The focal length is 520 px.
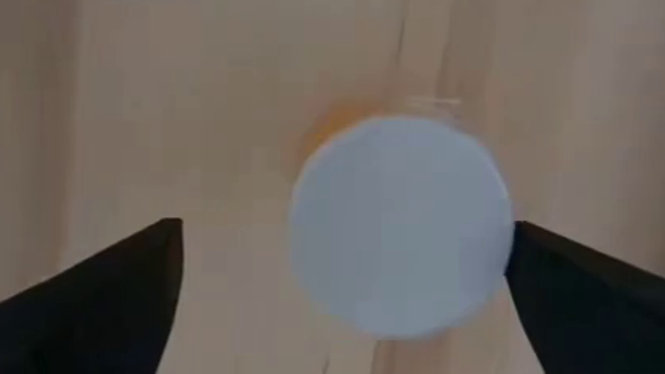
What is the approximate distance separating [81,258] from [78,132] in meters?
0.041

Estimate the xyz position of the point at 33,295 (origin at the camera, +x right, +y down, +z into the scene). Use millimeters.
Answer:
(-41, 15, 69)

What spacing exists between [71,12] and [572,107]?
0.158 metres

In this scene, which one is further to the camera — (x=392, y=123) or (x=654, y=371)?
(x=392, y=123)

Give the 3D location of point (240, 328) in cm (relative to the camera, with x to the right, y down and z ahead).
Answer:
(-3.1, 4.7, 17.7)

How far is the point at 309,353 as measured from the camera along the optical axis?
182 millimetres

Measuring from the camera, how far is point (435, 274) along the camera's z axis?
4.12 inches

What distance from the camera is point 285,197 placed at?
167mm

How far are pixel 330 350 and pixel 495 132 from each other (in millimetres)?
92

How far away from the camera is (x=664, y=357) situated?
2.78 inches

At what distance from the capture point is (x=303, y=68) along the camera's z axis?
15.8 cm

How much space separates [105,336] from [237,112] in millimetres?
98

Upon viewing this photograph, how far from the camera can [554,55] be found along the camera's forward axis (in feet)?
0.545

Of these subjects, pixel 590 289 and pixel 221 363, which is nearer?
pixel 590 289

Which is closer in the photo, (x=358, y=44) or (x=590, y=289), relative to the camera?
(x=590, y=289)

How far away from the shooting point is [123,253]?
0.279 ft

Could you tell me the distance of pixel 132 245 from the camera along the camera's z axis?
0.290ft
